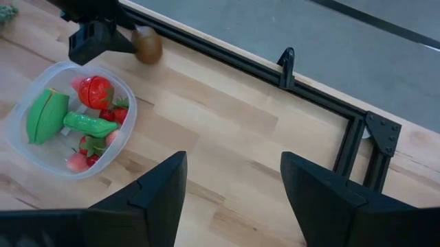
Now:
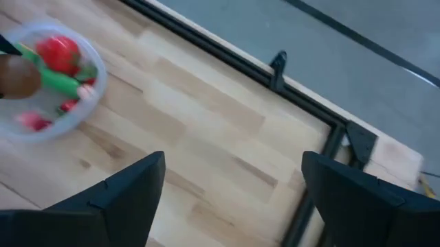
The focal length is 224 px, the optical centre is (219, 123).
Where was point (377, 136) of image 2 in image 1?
[400, 125]
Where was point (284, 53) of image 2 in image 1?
[292, 49]
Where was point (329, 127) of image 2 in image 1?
[347, 120]
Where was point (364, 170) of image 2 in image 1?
[390, 162]
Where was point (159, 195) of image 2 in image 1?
on the gripper
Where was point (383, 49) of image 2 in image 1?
[399, 29]
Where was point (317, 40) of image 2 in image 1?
[327, 29]
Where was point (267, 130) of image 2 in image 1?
[281, 130]
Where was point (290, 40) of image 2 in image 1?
[298, 32]
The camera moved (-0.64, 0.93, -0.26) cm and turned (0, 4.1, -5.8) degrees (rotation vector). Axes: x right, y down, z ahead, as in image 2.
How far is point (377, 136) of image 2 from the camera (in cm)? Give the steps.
Match in image 1: (400, 125)
Lens distortion: small
Without the rotation = (400, 125) rotated by (0, -4.1, 5.8) degrees = (374, 141)
Parallax in y = 141 - 136 = 5 px, too small to triangulate
Depth by eye ≈ 39.2 cm
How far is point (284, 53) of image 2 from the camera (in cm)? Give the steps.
Match in image 1: (292, 49)
Lens distortion: small
Without the rotation = (292, 49) rotated by (0, -4.1, 5.8) degrees = (282, 57)
Parallax in y = 57 - 53 = 4 px, too small to triangulate
Depth by eye ≈ 40.1 cm
